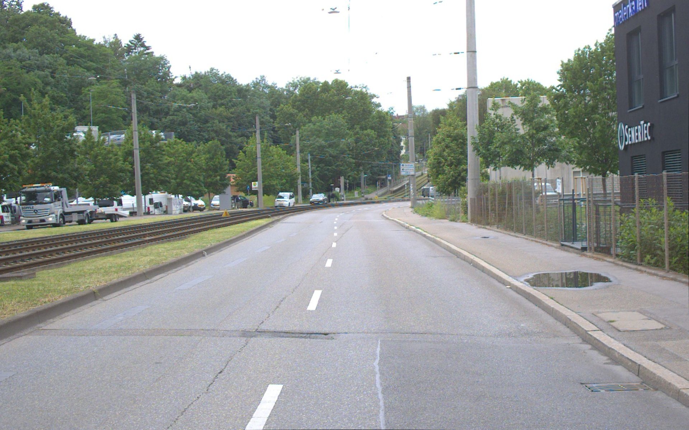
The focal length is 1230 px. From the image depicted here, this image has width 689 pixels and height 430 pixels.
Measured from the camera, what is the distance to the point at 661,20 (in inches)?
1397

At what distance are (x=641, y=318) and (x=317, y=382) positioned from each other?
5235mm

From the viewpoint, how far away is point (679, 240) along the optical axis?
62.1 ft

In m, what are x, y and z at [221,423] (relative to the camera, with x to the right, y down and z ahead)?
(-0.80, 1.42, 8.21)

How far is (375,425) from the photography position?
821cm

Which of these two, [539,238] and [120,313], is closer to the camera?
[120,313]

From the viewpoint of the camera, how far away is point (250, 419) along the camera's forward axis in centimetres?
846

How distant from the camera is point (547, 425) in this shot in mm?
8189

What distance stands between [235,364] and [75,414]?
270cm

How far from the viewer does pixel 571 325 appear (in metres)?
14.5

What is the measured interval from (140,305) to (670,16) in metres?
22.6

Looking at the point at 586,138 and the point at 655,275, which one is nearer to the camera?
the point at 655,275

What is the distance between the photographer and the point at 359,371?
10724mm

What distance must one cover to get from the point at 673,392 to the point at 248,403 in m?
3.27

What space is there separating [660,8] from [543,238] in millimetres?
7888

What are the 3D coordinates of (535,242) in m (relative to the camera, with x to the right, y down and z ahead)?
(5.09, 0.84, 32.46)

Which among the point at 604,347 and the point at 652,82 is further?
the point at 652,82

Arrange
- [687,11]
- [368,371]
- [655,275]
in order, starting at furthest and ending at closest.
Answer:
[687,11], [655,275], [368,371]

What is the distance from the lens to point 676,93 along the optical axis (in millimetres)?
34428

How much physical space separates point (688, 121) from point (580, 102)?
24.5 metres

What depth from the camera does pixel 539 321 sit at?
15.0m

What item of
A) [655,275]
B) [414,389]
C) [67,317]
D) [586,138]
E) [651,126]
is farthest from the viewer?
[586,138]

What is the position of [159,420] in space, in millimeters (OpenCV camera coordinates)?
(-1228, 1402, 8255)
